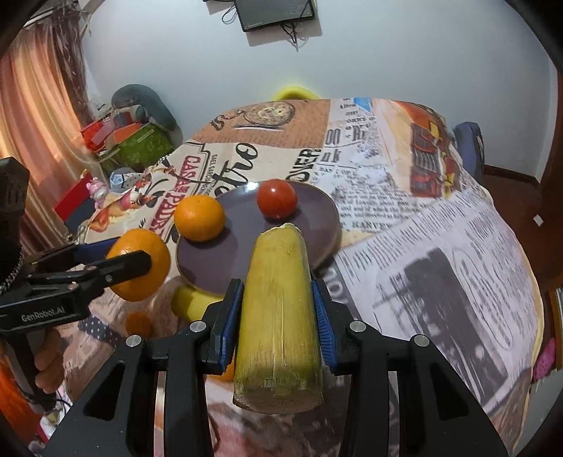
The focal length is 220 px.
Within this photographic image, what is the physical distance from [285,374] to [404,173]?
1.062ft

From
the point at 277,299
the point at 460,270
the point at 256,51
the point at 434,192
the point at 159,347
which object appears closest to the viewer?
the point at 159,347

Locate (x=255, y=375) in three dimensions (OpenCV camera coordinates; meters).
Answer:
(-0.007, 0.051, 0.066)

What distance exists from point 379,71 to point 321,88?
354 mm

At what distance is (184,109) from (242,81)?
1.599 feet

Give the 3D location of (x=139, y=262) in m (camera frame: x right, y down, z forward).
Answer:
(-0.097, 0.021, 0.133)

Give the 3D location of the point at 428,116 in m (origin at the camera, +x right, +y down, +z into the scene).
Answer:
(0.354, -0.269, 0.358)

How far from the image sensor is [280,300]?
0.300ft

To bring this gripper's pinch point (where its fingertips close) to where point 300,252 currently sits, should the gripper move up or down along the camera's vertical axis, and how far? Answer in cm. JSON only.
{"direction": "up", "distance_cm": 2.6}

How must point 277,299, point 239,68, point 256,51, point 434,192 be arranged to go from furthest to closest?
point 239,68
point 256,51
point 434,192
point 277,299

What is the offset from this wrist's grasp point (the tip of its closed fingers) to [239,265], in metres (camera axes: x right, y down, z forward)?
(-0.040, -0.002, 0.099)

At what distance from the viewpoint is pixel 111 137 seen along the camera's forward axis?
3.337ft

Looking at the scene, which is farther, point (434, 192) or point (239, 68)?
point (239, 68)

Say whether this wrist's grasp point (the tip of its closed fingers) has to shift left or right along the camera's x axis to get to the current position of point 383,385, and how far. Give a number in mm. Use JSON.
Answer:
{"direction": "right", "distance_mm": 31}

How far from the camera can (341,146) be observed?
0.384 m

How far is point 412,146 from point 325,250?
0.273 m

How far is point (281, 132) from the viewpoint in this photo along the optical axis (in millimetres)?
457

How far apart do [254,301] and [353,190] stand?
240mm

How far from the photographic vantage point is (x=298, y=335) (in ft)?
0.258

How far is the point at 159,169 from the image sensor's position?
401 millimetres

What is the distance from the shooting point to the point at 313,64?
0.921 meters

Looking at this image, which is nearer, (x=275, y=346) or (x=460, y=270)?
(x=275, y=346)

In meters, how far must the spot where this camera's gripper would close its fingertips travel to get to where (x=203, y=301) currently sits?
0.088

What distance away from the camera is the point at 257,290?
98 mm

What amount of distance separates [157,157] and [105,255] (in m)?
1.502

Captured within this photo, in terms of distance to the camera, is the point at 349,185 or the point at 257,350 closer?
the point at 257,350

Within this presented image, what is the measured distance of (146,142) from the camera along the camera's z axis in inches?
49.01
